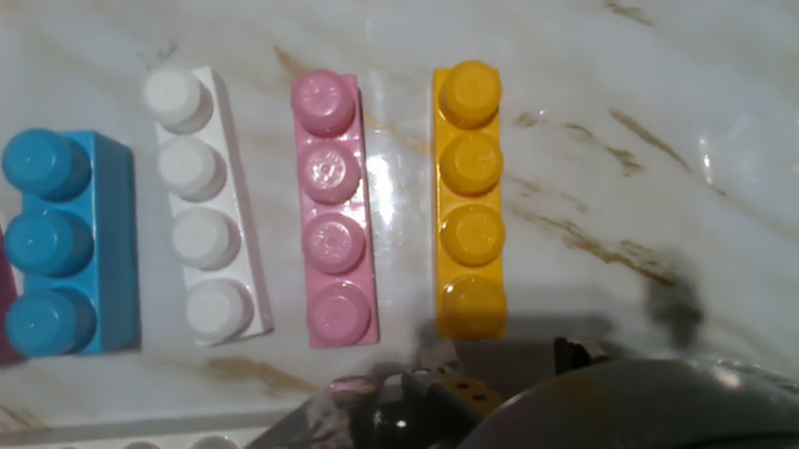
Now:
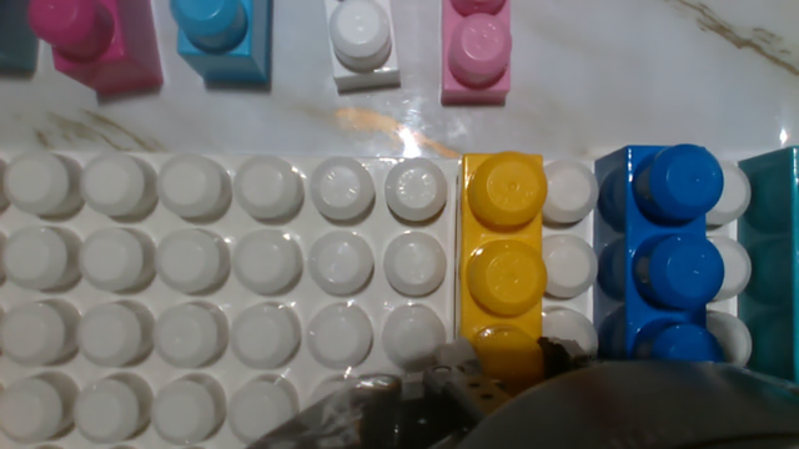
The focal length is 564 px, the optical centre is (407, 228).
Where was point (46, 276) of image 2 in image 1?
out of view
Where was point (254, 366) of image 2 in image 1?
out of view
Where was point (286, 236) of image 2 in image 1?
out of view
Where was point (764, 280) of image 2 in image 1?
out of view
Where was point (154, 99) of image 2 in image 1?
[24, 369]
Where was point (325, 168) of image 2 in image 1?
out of view
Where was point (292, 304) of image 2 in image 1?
out of view
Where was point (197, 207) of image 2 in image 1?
out of view
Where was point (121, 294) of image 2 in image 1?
out of view
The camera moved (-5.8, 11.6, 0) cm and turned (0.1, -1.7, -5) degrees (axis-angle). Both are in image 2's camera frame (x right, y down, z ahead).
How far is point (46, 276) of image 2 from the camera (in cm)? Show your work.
Match in image 1: out of view, so can't triangulate
Depth ≈ 23.6 cm
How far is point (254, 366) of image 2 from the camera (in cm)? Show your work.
Match in image 1: out of view, so can't triangulate
Depth ≈ 23.9 cm
